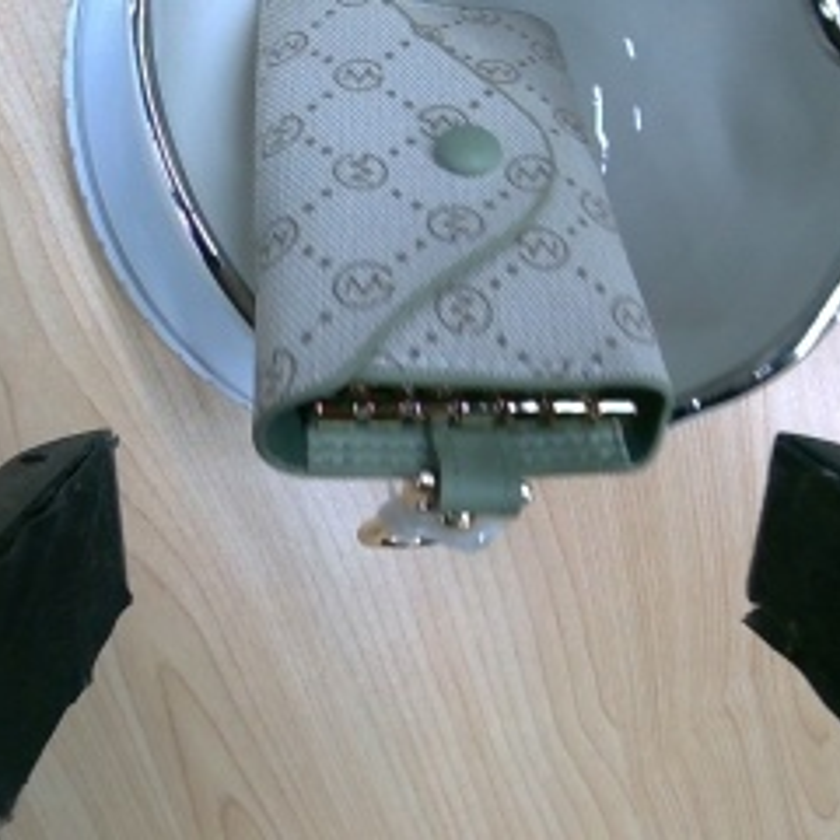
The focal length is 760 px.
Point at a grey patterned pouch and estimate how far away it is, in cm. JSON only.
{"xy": [460, 369], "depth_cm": 10.2}
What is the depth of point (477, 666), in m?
0.244
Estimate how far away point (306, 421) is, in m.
0.106
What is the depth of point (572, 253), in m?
0.113
